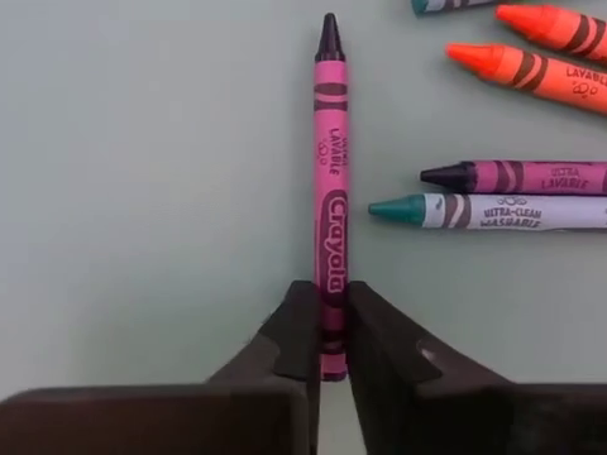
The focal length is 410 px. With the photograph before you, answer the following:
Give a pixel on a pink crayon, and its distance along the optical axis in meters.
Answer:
[330,190], 0.100 meters

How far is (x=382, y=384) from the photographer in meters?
0.070

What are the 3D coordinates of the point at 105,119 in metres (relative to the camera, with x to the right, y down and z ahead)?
(-0.050, -0.027, 0.102)

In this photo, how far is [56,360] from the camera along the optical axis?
0.105 metres

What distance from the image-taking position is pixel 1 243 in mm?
102

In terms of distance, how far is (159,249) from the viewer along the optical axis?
0.105 meters

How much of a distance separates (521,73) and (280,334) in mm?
86

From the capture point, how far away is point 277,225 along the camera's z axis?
0.106 metres

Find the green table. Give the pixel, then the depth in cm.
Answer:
(101, 190), 10.3 cm

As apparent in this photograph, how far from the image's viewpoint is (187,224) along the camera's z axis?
104mm

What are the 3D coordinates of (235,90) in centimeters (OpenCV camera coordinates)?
(-1.7, -3.4, 10.3)

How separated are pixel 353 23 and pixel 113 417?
0.103 metres

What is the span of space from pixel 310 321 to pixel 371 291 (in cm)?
2.4

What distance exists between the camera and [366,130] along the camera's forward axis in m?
0.107

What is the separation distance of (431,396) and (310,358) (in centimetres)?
2.1

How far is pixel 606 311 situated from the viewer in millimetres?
112
